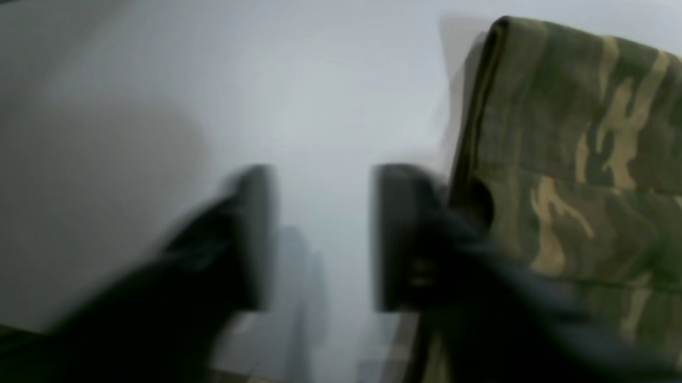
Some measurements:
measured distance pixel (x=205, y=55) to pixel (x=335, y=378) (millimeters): 202
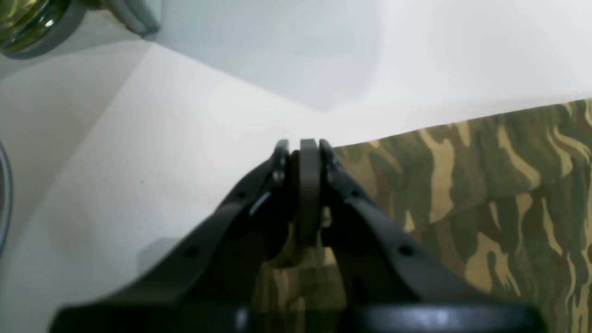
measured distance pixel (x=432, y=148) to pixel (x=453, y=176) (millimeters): 24
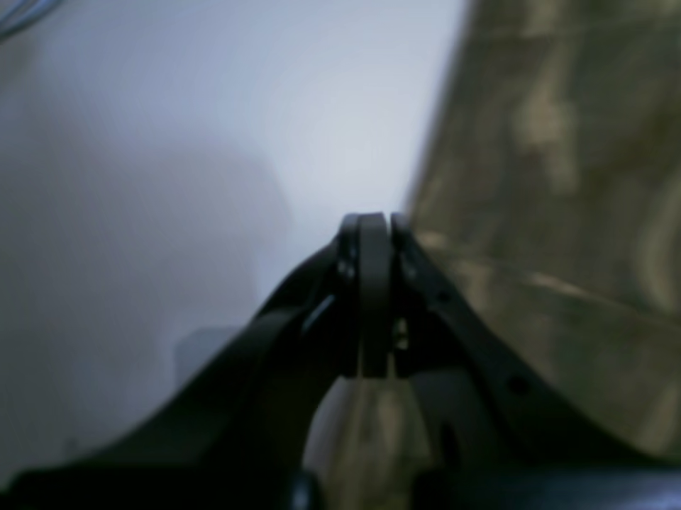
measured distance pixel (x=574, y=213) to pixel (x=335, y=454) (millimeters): 141
